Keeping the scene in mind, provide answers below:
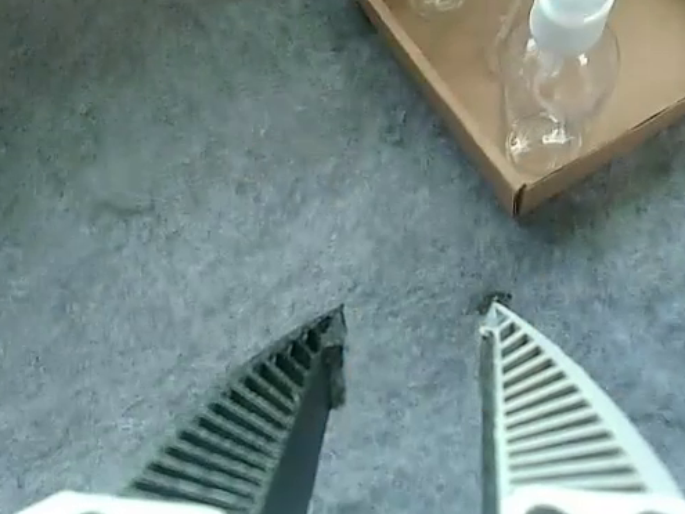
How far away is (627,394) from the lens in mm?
266

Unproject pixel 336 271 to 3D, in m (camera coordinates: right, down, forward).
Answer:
(-0.003, 0.007, 0.306)

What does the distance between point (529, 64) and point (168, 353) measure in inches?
8.49

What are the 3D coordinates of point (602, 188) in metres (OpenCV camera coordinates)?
(0.121, -0.032, 0.286)

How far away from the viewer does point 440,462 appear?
0.906 feet

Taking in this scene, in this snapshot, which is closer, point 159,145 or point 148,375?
point 148,375

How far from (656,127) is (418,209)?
0.370ft

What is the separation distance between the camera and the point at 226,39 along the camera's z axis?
1.149 feet

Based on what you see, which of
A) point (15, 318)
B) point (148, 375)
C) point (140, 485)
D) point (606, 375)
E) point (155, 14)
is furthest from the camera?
point (155, 14)

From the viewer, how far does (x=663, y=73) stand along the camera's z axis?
290 mm

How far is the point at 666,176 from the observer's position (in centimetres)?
28.2

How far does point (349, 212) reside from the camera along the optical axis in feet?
1.02

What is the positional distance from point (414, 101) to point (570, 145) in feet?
0.26

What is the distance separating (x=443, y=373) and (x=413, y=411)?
22mm

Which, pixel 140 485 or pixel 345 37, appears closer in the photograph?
pixel 140 485

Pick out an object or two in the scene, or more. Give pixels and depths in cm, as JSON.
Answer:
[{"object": "capped bottle", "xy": [556, 57], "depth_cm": 19.8}]

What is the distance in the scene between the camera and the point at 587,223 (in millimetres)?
285

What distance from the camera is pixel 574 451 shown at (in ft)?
0.29
